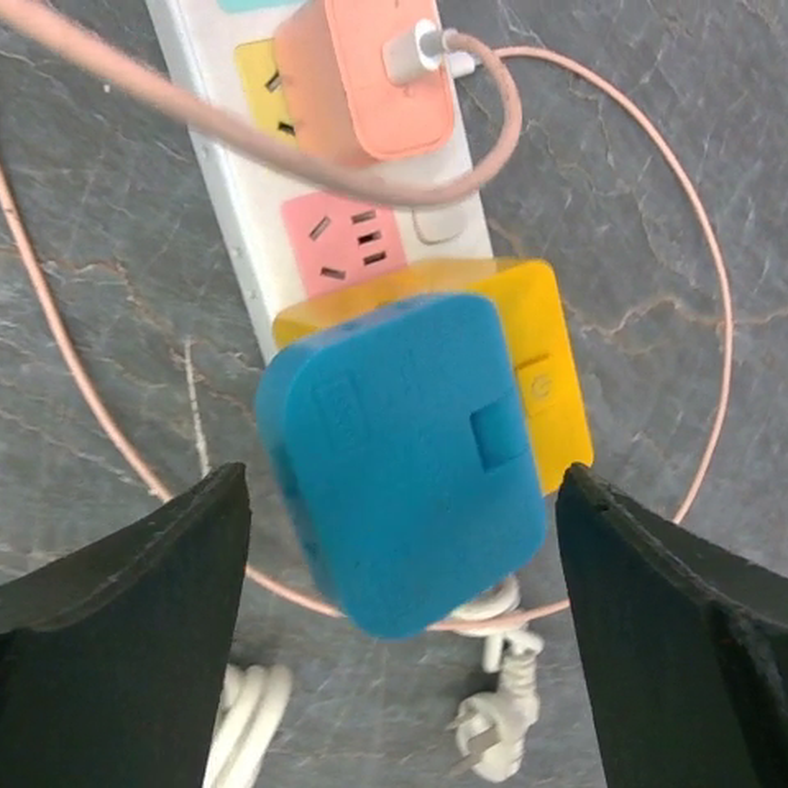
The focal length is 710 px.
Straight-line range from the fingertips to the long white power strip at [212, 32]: 13 cm.
